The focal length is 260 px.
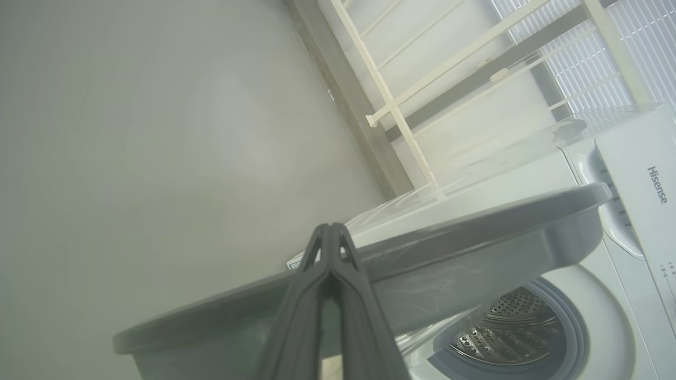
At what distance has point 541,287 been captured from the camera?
1.419 ft

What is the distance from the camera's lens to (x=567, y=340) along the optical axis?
443mm
